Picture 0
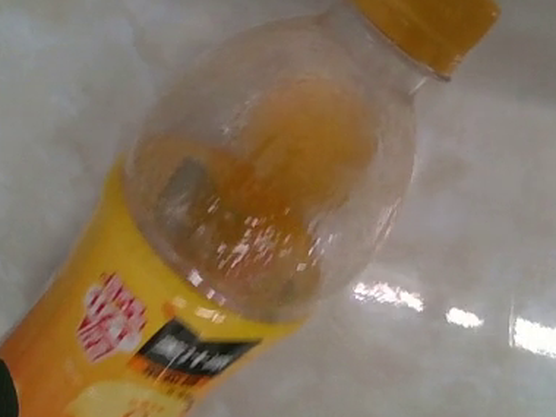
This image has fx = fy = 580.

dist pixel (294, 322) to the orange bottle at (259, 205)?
3.1 cm

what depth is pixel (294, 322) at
13.7 cm

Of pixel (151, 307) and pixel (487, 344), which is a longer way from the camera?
Pixel (487, 344)

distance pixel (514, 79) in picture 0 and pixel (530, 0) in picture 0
1.9 cm

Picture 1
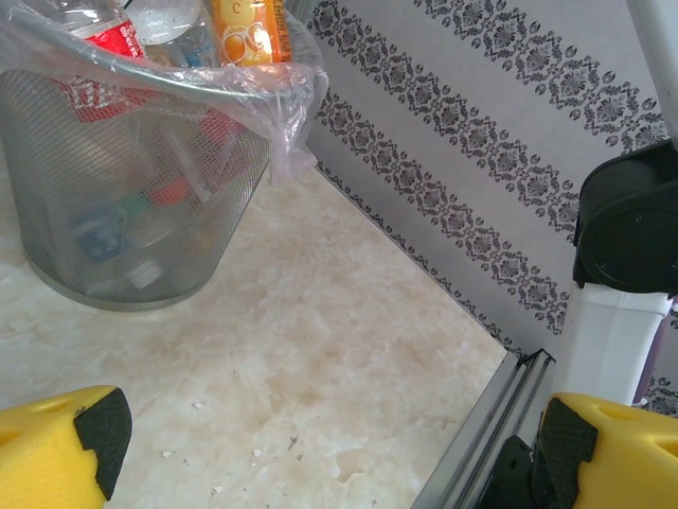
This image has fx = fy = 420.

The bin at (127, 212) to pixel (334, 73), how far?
57.3 cm

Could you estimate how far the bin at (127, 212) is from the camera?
32.9 cm

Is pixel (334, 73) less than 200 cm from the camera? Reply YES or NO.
YES

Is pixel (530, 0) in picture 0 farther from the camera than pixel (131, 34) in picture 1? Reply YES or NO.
NO

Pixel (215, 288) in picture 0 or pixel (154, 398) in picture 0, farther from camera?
Pixel (154, 398) in picture 0

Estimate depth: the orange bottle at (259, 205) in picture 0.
12.6 cm

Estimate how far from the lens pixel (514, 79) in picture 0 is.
14.2 cm

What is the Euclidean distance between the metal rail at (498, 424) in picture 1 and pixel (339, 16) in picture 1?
71.4 cm

